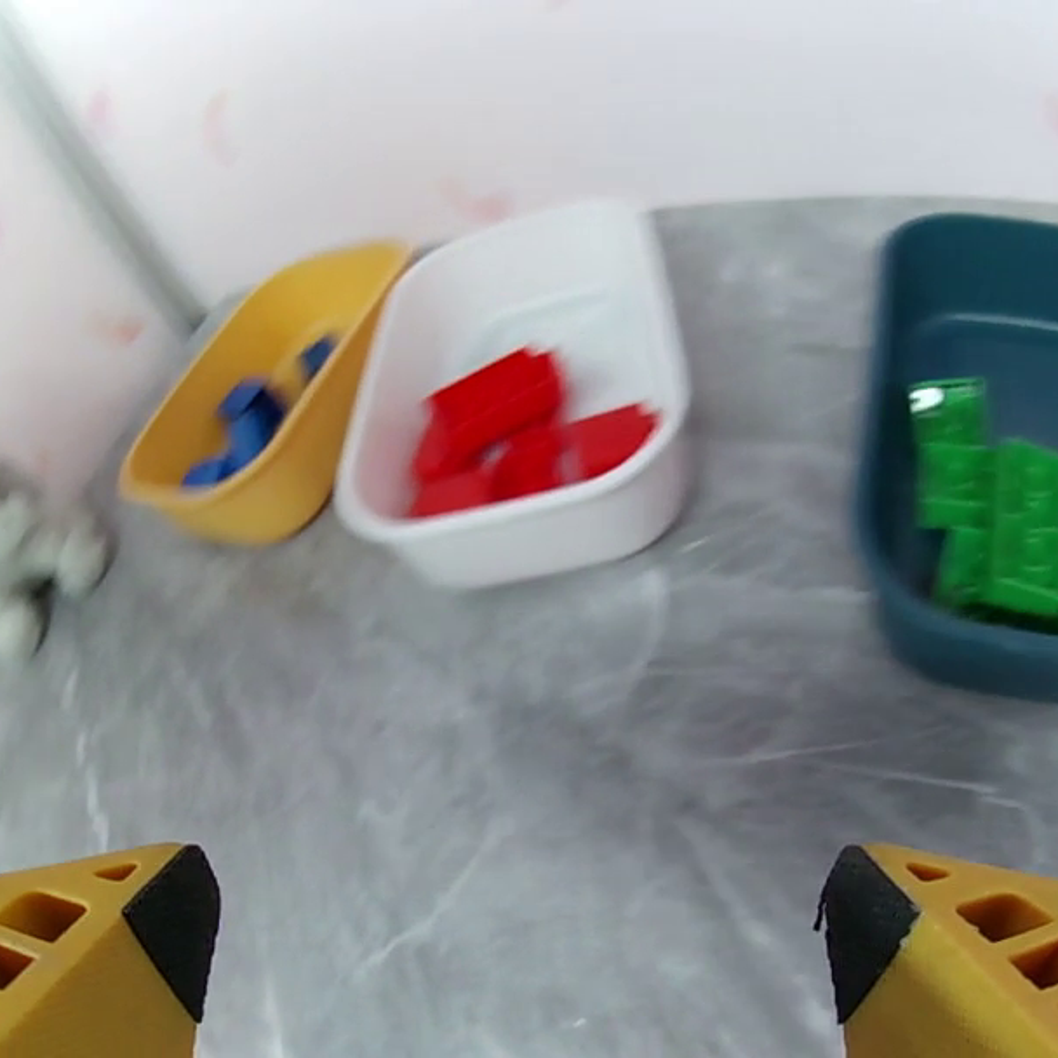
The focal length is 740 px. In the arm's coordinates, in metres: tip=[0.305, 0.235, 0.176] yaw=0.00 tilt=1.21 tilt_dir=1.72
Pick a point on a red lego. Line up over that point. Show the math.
Red lego: pixel (528, 468)
Where the gripper would land: (703, 973)
Offset right in the image: about -0.051 m
Offset up in the image: about 0.231 m
Image right, in the arm's axes = (cos(yaw), sin(yaw)) = (cos(0.00), sin(0.00)) = (1.000, 0.000)
Image up, in the arm's axes = (-sin(yaw), cos(yaw)) = (0.000, 1.000)
Move = offset right * image right + offset up * image up = -0.051 * (1.000, 0.000) + 0.231 * (0.000, 1.000) = (-0.051, 0.231) m
Goal = tip + move = (0.305, 0.235) + (-0.051, 0.231) = (0.254, 0.466) m
Length of the move = sqrt((-0.051)^2 + 0.231^2) = 0.237 m
Already lined up (within 0.02 m)? 0.237 >= 0.02, so no
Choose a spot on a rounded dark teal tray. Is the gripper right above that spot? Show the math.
Rounded dark teal tray: pixel (1050, 314)
Where the gripper would land: (703, 973)
Offset right in the image: about 0.248 m
Offset up in the image: about 0.261 m
Image right, in the arm's axes = (cos(yaw), sin(yaw)) = (cos(0.00), sin(0.00)) = (1.000, 0.000)
Image up, in the arm's axes = (-sin(yaw), cos(yaw)) = (0.000, 1.000)
Move = offset right * image right + offset up * image up = 0.248 * (1.000, 0.000) + 0.261 * (0.000, 1.000) = (0.248, 0.261) m
Goal = tip + move = (0.305, 0.235) + (0.248, 0.261) = (0.553, 0.496) m
Length of the move = sqrt(0.248^2 + 0.261^2) = 0.360 m
Lined up (within 0.02 m)? 0.360 >= 0.02, so no
